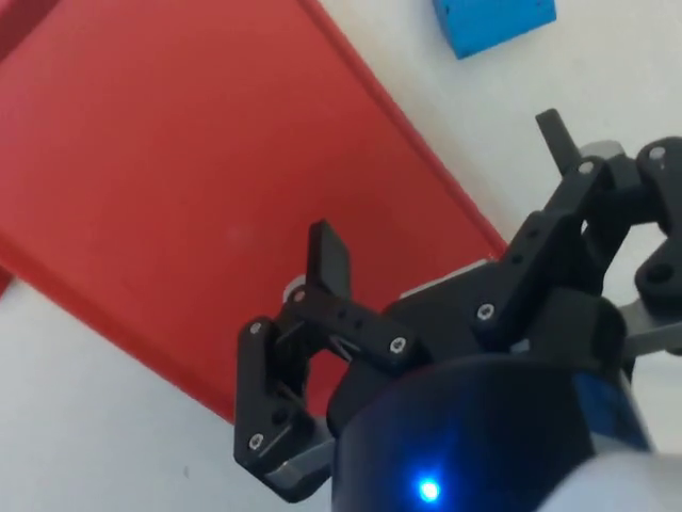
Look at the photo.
The distance between the lens and the spot at [160, 427] is 53.6 cm.
The spot at [72, 83] is at a depth of 36.3 cm.
The distance separating the spot at [160, 427] and the spot at [123, 131] is roughly 26.2 cm.
The spot at [334, 101] lies at roughly 37.7 cm from the camera.
Seen from the camera, the spot at [226, 292] lies at a depth of 45.4 cm.
